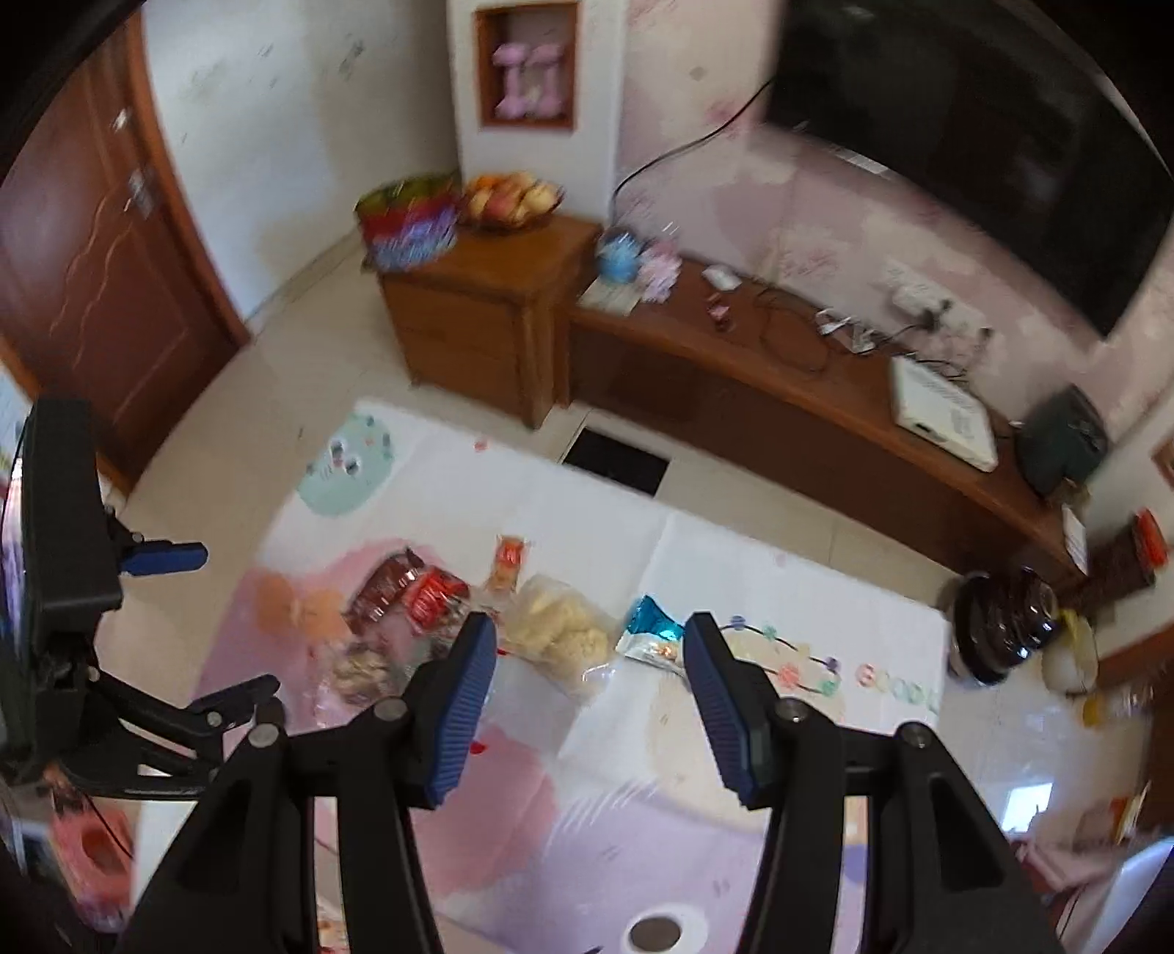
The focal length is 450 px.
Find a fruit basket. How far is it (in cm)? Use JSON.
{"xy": [509, 197], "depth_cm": 85.9}
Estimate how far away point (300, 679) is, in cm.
30.0
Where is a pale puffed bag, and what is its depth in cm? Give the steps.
Pixel: (557, 624)
Edges: (513, 600), (611, 669)
Span in pixels = sqrt((611 - 513)^2 + (669 - 600)^2) = 120 px
True span: about 8.5 cm
Depth = focal length * true span / span in pixels = 450 * 8.5 / 120 = 31.9 cm
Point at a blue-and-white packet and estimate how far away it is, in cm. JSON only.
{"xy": [653, 624], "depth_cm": 31.0}
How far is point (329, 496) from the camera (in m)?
0.383
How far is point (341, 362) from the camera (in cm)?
138.0
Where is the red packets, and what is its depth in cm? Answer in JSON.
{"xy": [433, 597], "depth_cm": 30.5}
